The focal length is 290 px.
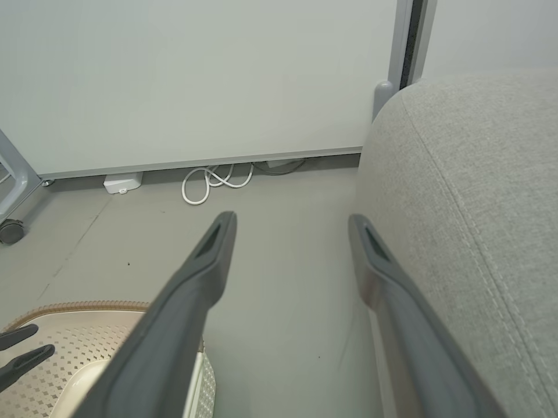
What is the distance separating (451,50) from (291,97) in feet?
1.138

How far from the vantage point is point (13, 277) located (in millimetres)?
645

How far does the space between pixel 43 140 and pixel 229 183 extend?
475 mm

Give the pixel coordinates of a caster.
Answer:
(9,230)

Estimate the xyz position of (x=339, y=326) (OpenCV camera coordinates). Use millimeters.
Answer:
(102, 202, 479)

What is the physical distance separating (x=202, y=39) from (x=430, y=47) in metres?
0.459

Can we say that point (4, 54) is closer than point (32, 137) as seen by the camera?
Yes

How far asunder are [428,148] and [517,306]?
0.158 m

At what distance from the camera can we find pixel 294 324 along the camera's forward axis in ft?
1.611

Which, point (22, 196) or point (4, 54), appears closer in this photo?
point (4, 54)

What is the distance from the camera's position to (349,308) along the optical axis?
1.638 feet

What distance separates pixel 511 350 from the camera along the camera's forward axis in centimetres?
13.1

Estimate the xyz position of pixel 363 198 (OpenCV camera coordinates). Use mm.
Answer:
(118, -15, 391)

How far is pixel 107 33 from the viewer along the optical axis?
553 mm

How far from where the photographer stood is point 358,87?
24.10 inches

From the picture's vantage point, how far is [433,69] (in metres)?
0.580

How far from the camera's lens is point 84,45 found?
57.0 centimetres

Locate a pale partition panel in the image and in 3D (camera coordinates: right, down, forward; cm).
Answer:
(187, 75), at (-19.5, -28.5, 60.7)

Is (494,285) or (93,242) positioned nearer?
(494,285)
